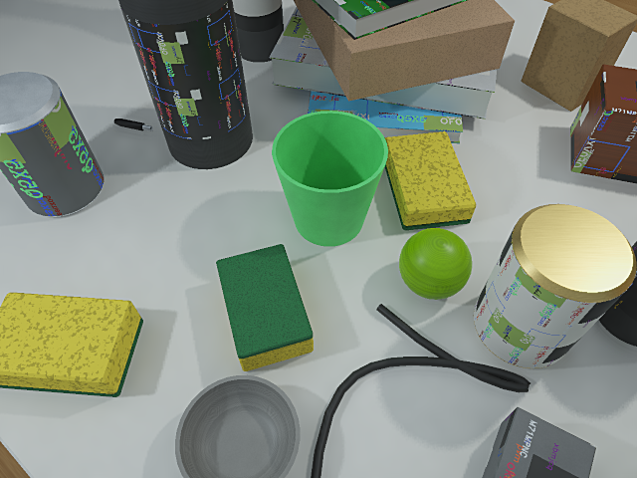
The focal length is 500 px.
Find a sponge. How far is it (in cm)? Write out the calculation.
Pixel: (428, 181)
Opposite edges: (391, 190), (462, 170)
Apparent size = √((462 - 391)² + (190 - 170)²) = 74 px
Physical size ≈ 6.7 cm
Distance = focal length · physical size / apparent size = 500 · 6.7 / 74 = 45.3 cm
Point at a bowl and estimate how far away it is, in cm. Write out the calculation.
Pixel: (238, 431)
Opposite edges: (178, 426), (299, 426)
Apparent size = 299 - 178 = 121 px
Physical size ≈ 7.9 cm
Distance = focal length · physical size / apparent size = 500 · 7.9 / 121 = 32.6 cm
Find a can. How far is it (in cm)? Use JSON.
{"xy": [45, 147], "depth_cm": 40.7}
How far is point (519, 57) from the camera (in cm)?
60.8
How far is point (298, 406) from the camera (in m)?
0.36
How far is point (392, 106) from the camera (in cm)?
53.3
